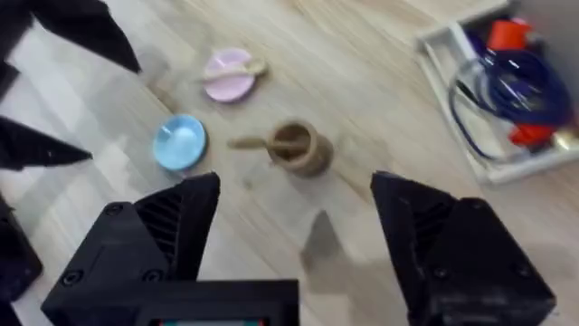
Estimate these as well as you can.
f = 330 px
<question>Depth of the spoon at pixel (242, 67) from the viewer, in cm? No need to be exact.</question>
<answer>45 cm</answer>
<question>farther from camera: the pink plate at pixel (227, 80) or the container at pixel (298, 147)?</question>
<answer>the pink plate</answer>
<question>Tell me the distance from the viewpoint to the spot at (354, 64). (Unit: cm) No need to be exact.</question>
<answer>43 cm</answer>
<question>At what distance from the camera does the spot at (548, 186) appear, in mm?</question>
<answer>344 mm</answer>
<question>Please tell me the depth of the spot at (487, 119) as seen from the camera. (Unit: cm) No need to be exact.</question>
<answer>36 cm</answer>
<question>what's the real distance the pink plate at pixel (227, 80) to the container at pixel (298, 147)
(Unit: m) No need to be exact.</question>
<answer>0.16 m</answer>
